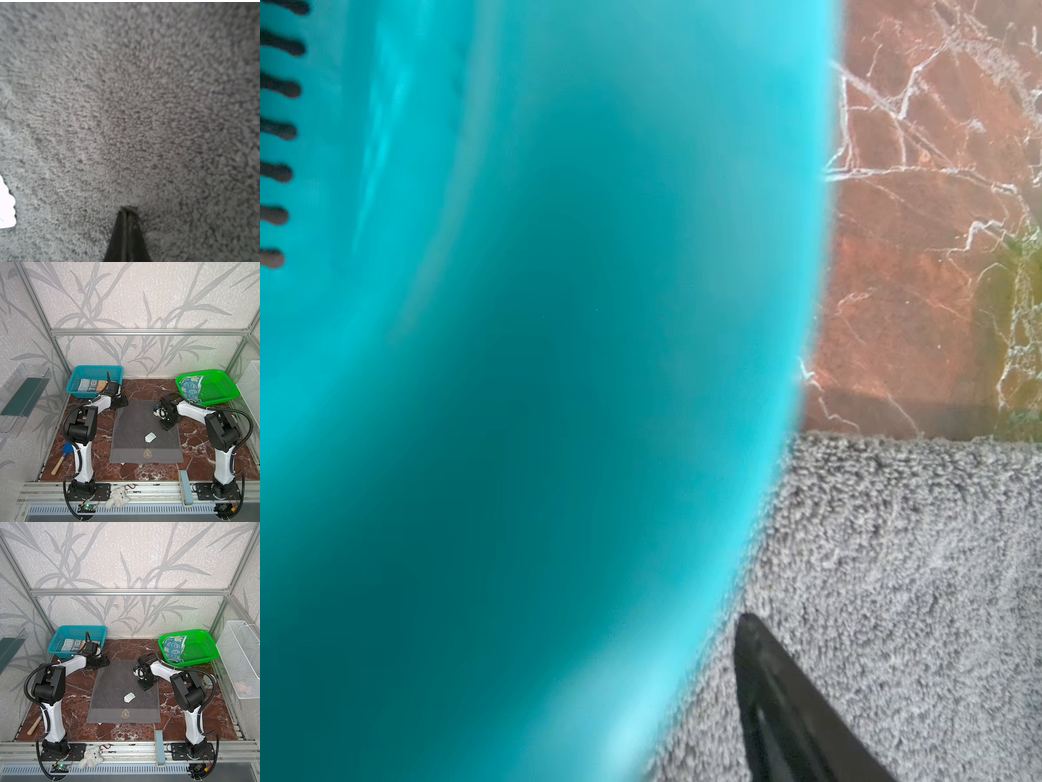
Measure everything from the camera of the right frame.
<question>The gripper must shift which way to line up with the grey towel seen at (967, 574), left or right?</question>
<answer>right</answer>
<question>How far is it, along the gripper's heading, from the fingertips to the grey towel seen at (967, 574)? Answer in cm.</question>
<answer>6.6</answer>
